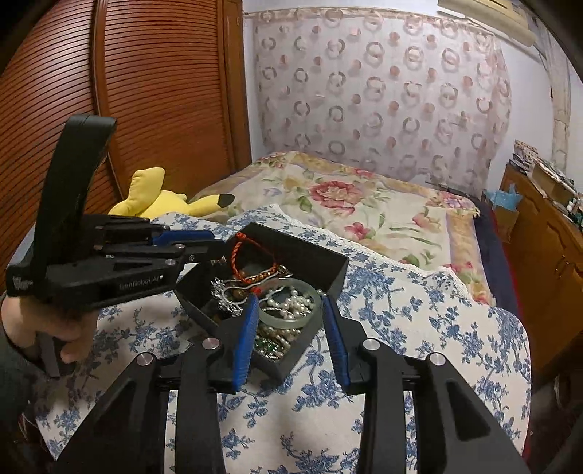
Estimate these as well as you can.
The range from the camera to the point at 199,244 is 0.168 meters.
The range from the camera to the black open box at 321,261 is 0.235 meters.
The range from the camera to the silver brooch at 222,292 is 0.223 meters.
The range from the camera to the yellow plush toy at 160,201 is 0.599 meters.
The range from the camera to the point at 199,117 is 0.927 meters.
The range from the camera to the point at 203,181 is 1.107 meters.
